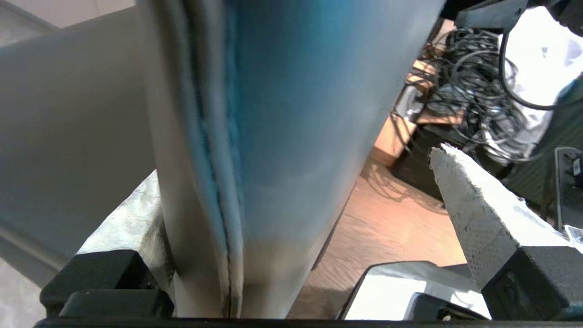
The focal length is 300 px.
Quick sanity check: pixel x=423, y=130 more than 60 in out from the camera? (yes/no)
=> no
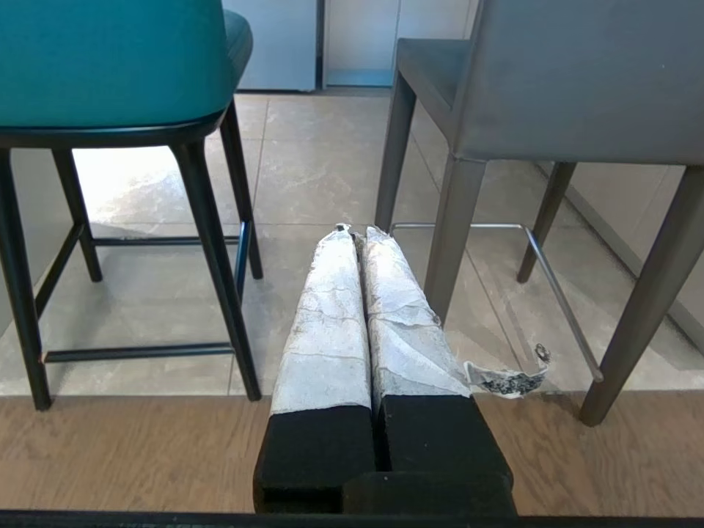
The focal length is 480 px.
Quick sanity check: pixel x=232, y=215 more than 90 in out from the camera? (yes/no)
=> no
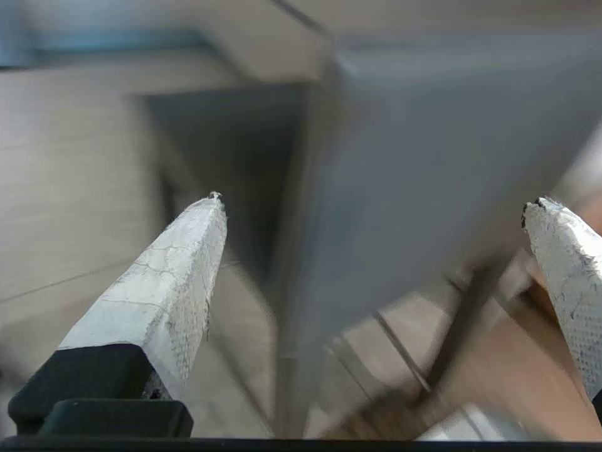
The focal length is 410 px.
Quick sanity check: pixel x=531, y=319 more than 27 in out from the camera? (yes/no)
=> yes
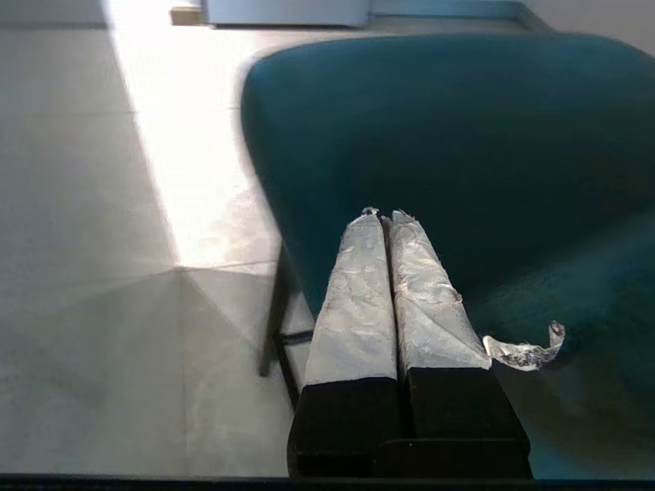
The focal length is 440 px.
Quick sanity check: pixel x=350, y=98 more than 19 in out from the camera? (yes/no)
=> no
